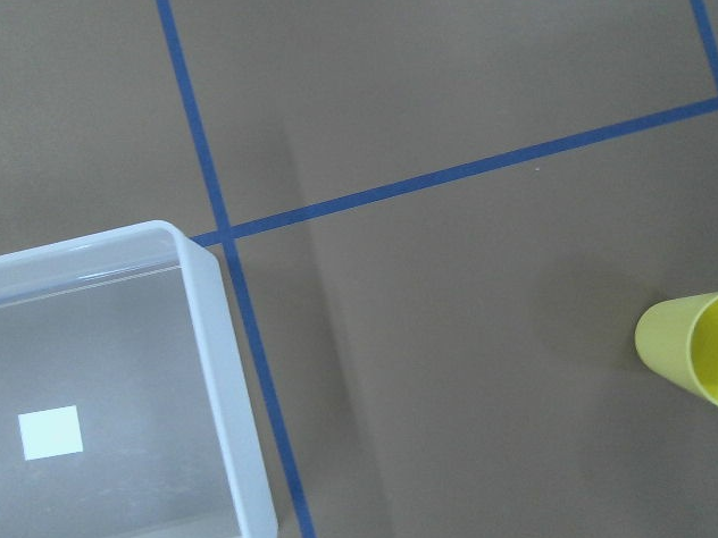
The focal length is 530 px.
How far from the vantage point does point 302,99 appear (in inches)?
14.73

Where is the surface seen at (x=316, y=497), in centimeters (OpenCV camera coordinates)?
(-3.1, 16.4, 37.7)

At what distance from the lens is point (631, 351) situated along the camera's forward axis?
0.377 metres

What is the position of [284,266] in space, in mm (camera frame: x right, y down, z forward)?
(-53, -2, 376)

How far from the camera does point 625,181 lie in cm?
37.6

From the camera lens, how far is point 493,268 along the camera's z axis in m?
0.376

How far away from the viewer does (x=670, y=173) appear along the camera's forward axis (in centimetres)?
37.6

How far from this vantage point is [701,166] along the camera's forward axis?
376 millimetres

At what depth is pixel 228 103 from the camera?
1.227ft

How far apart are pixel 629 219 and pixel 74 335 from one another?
0.404 metres

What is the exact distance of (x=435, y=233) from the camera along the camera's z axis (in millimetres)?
376

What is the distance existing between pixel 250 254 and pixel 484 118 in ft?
0.629

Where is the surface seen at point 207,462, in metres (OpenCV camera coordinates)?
(-0.109, 0.139, 0.377)

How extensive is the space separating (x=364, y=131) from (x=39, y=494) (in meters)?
0.350

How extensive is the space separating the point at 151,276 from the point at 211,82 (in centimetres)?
14.4

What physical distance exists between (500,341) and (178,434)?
239 mm

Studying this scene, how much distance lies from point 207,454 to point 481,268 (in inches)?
9.31

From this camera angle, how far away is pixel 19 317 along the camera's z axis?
14.77 inches
